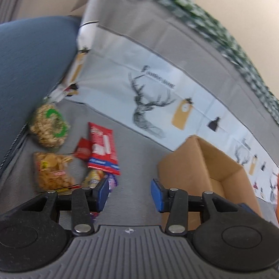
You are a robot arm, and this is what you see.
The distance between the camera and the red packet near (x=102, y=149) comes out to 13 in.
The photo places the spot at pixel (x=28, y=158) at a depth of 9 in.
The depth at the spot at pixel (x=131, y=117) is 20 in.
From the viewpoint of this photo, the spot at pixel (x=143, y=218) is 11 in away.
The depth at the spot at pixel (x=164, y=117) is 23 in.
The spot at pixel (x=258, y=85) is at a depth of 24 in.
